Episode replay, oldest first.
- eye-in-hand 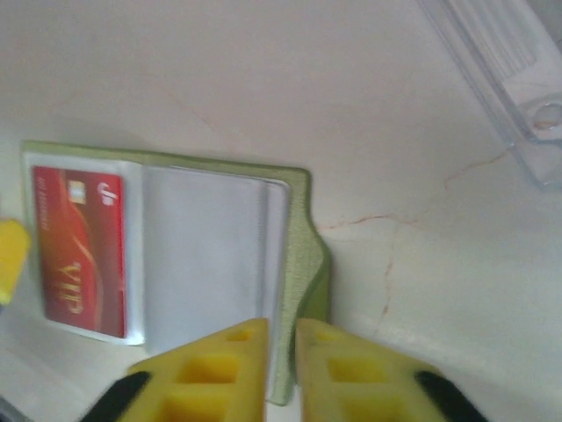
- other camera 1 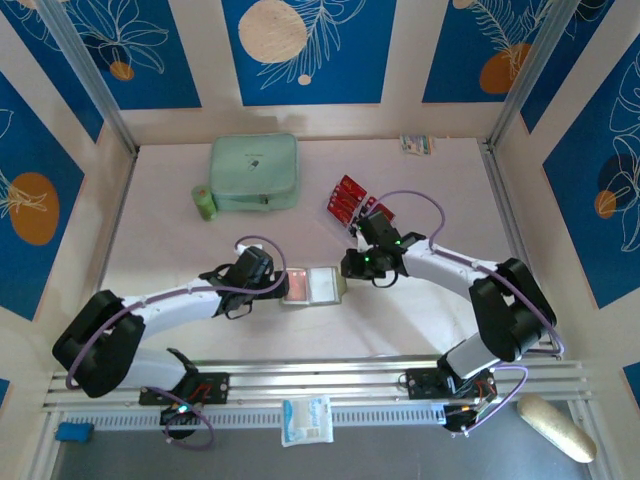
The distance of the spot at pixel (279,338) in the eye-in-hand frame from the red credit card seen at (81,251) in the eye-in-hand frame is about 11.4 cm.
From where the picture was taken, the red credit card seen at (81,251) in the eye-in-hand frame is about 17.9 cm away.
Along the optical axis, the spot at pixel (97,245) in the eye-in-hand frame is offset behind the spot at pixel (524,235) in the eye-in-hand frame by 7.2 cm.
